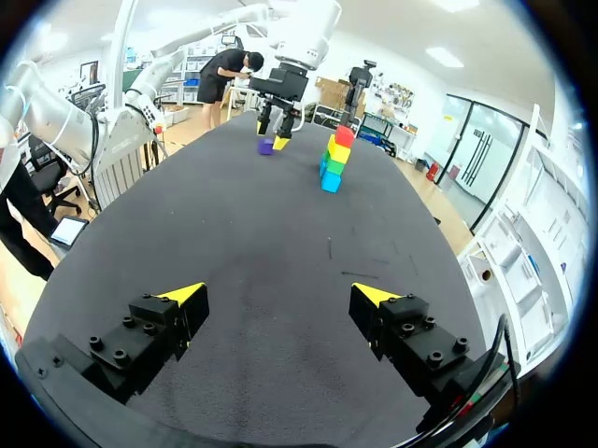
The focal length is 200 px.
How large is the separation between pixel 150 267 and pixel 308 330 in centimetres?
18.1

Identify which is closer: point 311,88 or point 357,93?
point 357,93

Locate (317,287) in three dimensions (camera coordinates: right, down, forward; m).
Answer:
(0.034, 0.080, 0.213)

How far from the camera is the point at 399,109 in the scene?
337.8 centimetres

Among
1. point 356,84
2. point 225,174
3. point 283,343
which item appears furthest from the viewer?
point 356,84

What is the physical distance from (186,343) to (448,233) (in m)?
2.89

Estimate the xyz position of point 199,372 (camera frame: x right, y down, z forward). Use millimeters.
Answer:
(-73, 130, 115)

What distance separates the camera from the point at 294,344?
0.516ft

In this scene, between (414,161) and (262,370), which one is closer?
(262,370)

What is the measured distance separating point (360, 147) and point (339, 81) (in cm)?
361.0

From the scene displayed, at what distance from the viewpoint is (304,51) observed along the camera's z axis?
0.29 m

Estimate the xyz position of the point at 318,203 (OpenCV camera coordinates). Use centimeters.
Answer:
(5.4, -2.6, 34.3)

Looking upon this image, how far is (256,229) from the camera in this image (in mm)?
262

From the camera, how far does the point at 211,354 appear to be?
0.13 meters

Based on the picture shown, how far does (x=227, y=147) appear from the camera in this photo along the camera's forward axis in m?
0.44

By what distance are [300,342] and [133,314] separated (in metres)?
0.15

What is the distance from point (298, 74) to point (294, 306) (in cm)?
41.5

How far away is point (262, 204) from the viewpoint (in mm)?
304

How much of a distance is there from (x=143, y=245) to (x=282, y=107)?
366 mm

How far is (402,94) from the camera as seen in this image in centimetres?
317.3

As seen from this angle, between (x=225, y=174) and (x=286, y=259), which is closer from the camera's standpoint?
(x=286, y=259)

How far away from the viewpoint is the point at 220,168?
362 mm

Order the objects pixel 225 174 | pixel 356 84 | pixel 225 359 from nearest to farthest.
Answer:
pixel 225 359, pixel 225 174, pixel 356 84
